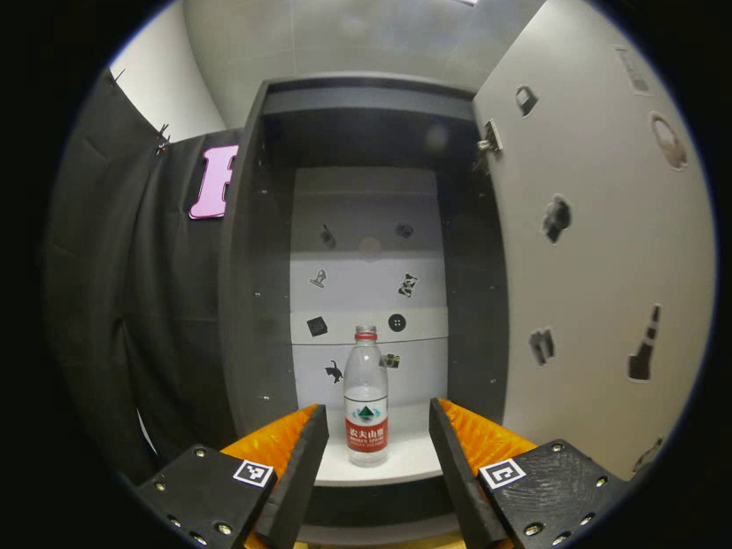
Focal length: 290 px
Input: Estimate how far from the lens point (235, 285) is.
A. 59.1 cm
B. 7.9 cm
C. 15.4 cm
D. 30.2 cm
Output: D. 30.2 cm
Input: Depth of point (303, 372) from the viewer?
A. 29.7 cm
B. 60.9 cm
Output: B. 60.9 cm
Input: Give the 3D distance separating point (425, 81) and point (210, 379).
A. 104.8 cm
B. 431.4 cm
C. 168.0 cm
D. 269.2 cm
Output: A. 104.8 cm
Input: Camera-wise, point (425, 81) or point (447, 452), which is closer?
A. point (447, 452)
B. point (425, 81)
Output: A. point (447, 452)
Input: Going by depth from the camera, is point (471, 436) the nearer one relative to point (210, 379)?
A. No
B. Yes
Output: B. Yes
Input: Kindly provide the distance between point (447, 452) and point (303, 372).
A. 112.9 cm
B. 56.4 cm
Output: B. 56.4 cm
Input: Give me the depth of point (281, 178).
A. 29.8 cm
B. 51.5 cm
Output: B. 51.5 cm
